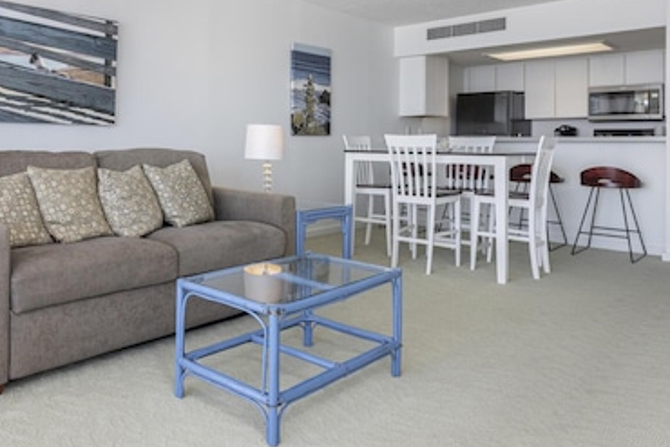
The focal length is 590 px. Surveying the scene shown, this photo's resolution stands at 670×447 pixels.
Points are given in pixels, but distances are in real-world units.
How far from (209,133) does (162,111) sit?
1.77 feet

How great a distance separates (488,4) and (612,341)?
3.99 meters

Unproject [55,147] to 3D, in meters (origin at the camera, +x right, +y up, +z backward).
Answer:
(-1.85, 0.49, -3.66)

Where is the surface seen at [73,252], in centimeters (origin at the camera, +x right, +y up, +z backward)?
(-112, -13, -241)

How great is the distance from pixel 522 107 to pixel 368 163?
10.9 ft

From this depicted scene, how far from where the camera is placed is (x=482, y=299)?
3.94 m

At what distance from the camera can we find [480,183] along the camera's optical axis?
209 inches

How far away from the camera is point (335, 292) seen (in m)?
2.28

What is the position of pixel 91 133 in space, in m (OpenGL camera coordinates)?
(-1.68, 0.62, -3.85)

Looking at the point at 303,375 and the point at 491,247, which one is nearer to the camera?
the point at 303,375

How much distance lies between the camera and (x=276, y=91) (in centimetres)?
547

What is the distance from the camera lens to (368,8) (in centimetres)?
606

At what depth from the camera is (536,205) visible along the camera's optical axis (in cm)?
476

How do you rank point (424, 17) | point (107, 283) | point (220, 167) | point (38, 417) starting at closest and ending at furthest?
point (38, 417) → point (107, 283) → point (220, 167) → point (424, 17)

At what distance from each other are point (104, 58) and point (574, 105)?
6098 mm

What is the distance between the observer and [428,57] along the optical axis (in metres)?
7.07

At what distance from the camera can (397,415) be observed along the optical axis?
7.35 feet

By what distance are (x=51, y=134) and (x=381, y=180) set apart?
3941 mm

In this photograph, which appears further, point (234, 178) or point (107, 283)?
point (234, 178)

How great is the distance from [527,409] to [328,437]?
2.58 ft

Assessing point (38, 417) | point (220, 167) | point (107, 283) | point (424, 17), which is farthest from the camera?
point (424, 17)

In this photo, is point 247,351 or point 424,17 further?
point 424,17

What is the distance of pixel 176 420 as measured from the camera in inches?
81.1
